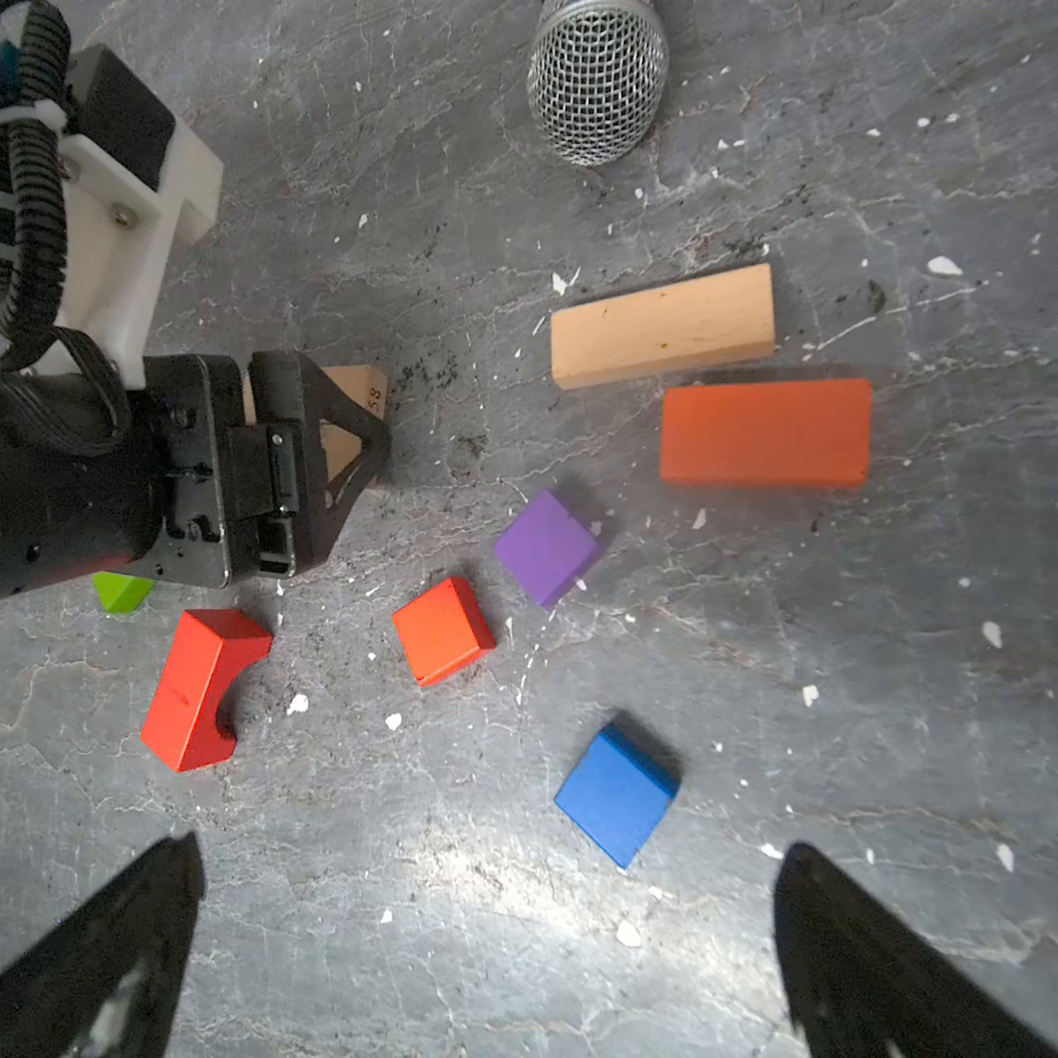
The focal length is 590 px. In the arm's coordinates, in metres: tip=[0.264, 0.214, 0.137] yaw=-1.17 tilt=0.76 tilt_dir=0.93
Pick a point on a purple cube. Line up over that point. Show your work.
Purple cube: pixel (548, 548)
Spot straight below the gripper: (630, 747)
Offset right in the picture: about -0.025 m
Offset up in the picture: about 0.063 m
Picture right, in the arm's axes = (cos(yaw), sin(yaw)) = (cos(-1.17), sin(-1.17)) = (0.390, -0.921)
Picture up, in the arm's axes = (-sin(yaw), cos(yaw)) = (0.921, 0.390)
Move = offset right * picture right + offset up * picture up = -0.025 * (0.390, -0.921) + 0.063 * (0.921, 0.390) = (0.048, 0.048) m
Goal = tip + move = (0.264, 0.214) + (0.048, 0.048) = (0.312, 0.262) m
Length of the move = sqrt(0.048^2 + 0.048^2) = 0.068 m
Lined up before the move (within 0.02 m)? 0.068 >= 0.02, so no
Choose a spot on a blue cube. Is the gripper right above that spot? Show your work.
Blue cube: pixel (619, 791)
Spot straight below the gripper: (630, 747)
Offset right in the picture: about -0.003 m
Offset up in the picture: about -0.013 m
Picture right, in the arm's axes = (cos(yaw), sin(yaw)) = (cos(-1.17), sin(-1.17)) = (0.390, -0.921)
Picture up, in the arm's axes = (-sin(yaw), cos(yaw)) = (0.921, 0.390)
Move = offset right * picture right + offset up * picture up = -0.003 * (0.390, -0.921) + (-0.013) * (0.921, 0.390) = (-0.013, -0.002) m
Goal = tip + move = (0.264, 0.214) + (-0.013, -0.002) = (0.251, 0.212) m
Length of the move = sqrt((-0.013)^2 + (-0.002)^2) = 0.013 m
Lined up (within 0.02 m)? 0.013 < 0.02, so yes
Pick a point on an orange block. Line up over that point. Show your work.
Orange block: pixel (765, 435)
Spot straight below the gripper: (630, 747)
Offset right in the picture: about 0.048 m
Offset up in the picture: about 0.093 m
Picture right, in the arm's axes = (cos(yaw), sin(yaw)) = (cos(-1.17), sin(-1.17)) = (0.390, -0.921)
Picture up, in the arm's axes = (-sin(yaw), cos(yaw)) = (0.921, 0.390)
Move = offset right * picture right + offset up * picture up = 0.048 * (0.390, -0.921) + 0.093 * (0.921, 0.390) = (0.104, -0.008) m
Goal = tip + move = (0.264, 0.214) + (0.104, -0.008) = (0.368, 0.206) m
Length of the move = sqrt(0.104^2 + (-0.008)^2) = 0.104 m
Lined up before the move (within 0.02 m)? 0.104 >= 0.02, so no
